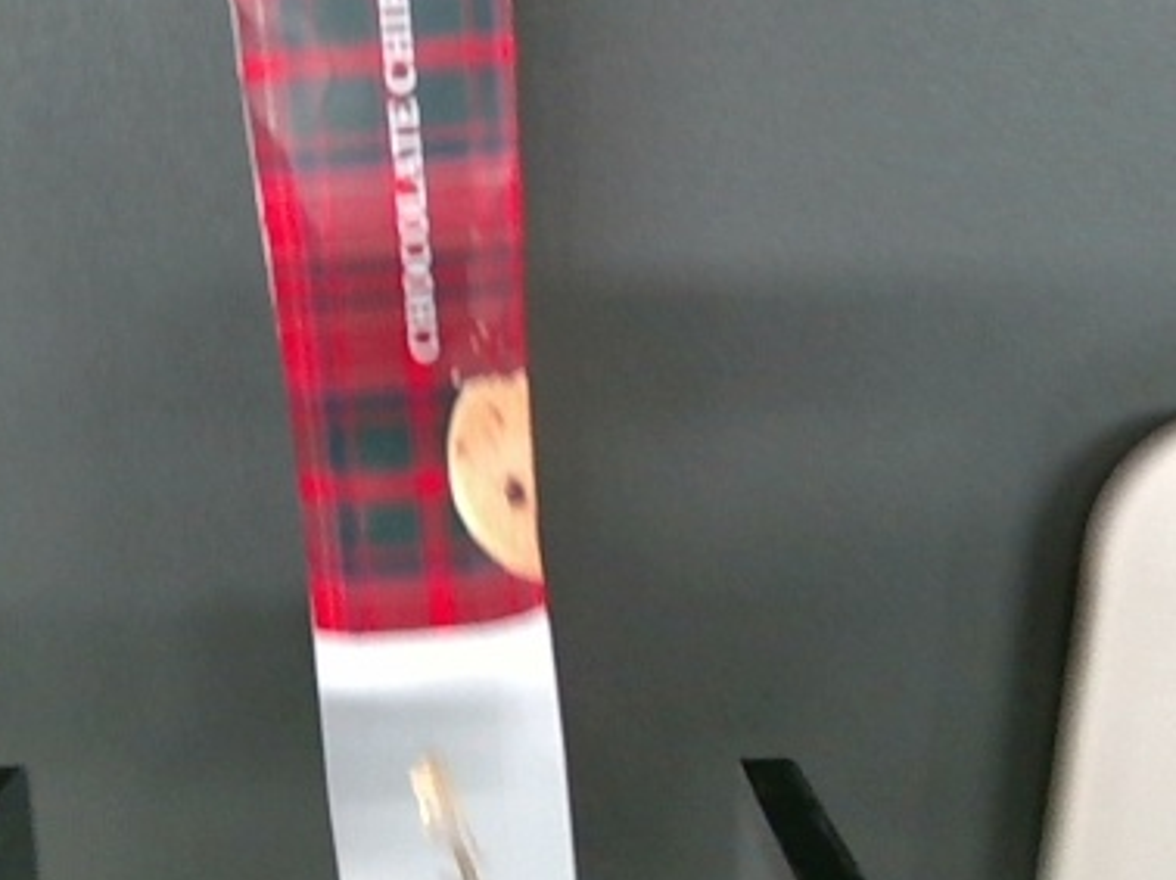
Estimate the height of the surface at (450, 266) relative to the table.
Measured up from the table, the surface at (450, 266) is at 8.9 cm.
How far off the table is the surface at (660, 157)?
The surface at (660, 157) is 0.0 cm above the table.
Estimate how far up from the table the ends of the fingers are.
The tool tip's height over the table is 11.4 cm.
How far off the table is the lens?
The camera is 26.2 cm above the table.
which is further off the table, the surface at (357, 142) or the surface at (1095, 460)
Of the surface at (357, 142) and the surface at (1095, 460), the surface at (357, 142) is higher.
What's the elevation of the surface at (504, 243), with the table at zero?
The surface at (504, 243) is 8.7 cm above the table.
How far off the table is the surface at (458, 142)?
Relative to the table, the height of the surface at (458, 142) is 8.9 cm.
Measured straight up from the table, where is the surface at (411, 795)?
Relative to the table, the height of the surface at (411, 795) is 8.6 cm.
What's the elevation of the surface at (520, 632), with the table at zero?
Measured up from the table, the surface at (520, 632) is at 8.8 cm.
